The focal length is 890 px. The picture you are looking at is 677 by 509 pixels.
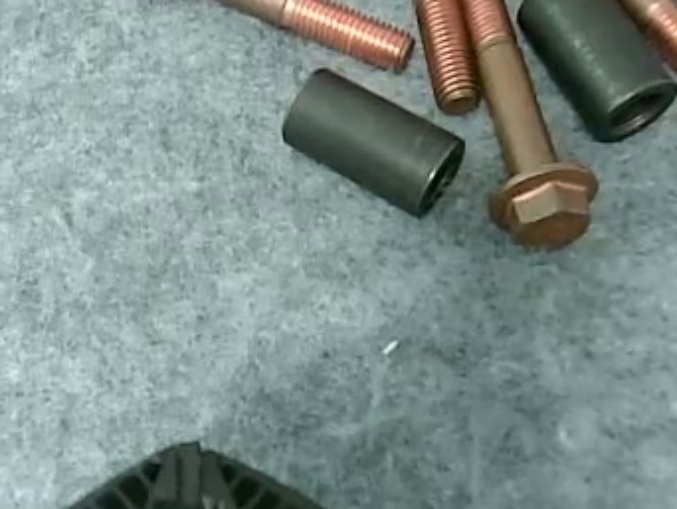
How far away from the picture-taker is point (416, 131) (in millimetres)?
182

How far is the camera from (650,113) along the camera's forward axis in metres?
0.19

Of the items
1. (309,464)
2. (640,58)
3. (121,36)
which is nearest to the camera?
(309,464)

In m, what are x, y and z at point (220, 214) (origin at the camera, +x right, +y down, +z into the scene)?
(-0.025, -0.009, 0.192)

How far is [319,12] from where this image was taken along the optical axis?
0.20m

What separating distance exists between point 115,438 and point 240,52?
0.312 ft

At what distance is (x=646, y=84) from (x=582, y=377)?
0.194ft

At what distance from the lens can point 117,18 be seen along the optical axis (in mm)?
217

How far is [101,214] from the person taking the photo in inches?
7.58

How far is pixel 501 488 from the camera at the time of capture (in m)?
0.17

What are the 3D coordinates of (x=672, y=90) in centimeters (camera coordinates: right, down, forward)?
(6.6, -3.2, 18.9)

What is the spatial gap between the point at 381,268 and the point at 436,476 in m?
0.04

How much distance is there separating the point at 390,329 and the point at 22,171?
0.296ft

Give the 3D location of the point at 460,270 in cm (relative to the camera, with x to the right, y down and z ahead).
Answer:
(2.5, 0.3, 18.5)

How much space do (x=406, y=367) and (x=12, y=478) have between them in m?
0.08

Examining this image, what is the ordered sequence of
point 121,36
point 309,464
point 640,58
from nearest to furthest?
point 309,464
point 640,58
point 121,36

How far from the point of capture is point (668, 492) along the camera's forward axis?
0.17 m

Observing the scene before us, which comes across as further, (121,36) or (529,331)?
(121,36)

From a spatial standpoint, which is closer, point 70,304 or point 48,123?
point 70,304

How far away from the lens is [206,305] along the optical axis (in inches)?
7.19

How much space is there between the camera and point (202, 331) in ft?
0.59

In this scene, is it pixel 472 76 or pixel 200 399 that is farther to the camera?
pixel 472 76

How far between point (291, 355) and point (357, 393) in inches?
0.60
